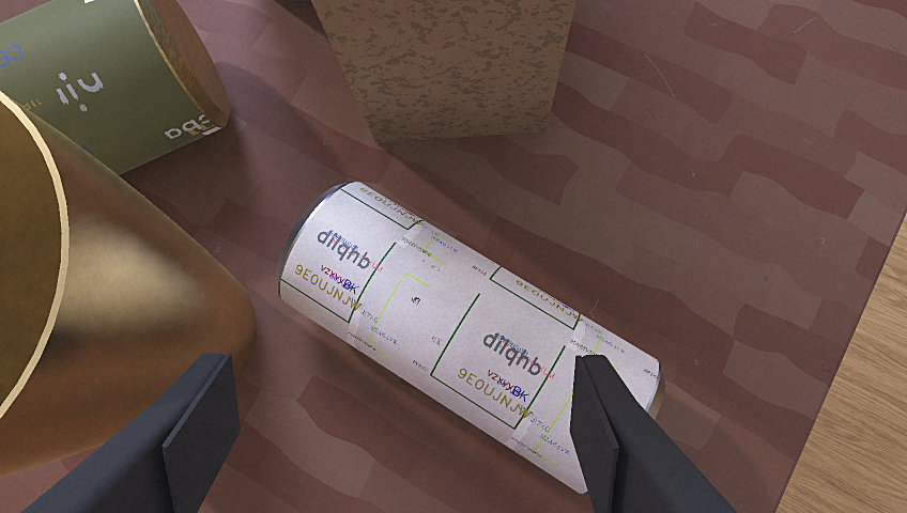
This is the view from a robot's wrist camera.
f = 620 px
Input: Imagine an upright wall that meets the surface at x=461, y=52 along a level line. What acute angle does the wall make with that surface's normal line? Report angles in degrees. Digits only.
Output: 90
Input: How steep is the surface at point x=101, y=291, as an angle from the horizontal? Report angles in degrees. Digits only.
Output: 87
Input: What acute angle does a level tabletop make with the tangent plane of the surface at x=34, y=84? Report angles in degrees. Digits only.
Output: 24
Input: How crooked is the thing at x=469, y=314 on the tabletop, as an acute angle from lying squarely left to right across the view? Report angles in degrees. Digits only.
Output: 32
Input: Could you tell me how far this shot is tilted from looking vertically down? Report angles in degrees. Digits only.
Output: 12
